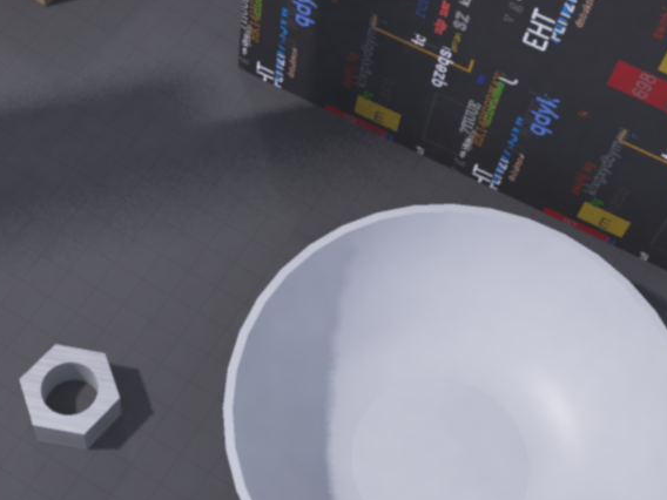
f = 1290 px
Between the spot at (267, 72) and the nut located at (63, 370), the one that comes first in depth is the nut located at (63, 370).
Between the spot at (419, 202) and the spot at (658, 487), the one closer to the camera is the spot at (658, 487).
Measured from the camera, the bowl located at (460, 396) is 49.6 cm away.
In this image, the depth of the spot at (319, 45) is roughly 52.1 cm.
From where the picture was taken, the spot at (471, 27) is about 47.1 cm away.
